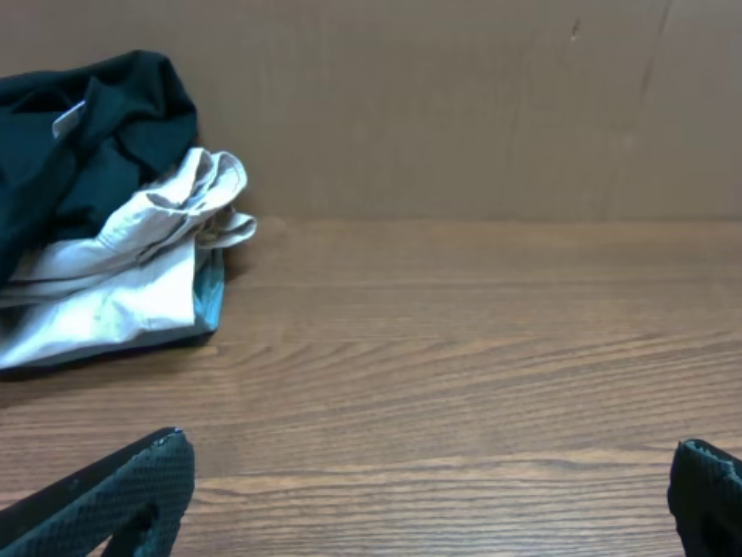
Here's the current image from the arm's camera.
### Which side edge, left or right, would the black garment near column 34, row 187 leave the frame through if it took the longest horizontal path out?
right

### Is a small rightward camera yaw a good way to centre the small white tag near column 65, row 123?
no

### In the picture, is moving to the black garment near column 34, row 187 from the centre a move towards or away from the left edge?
towards

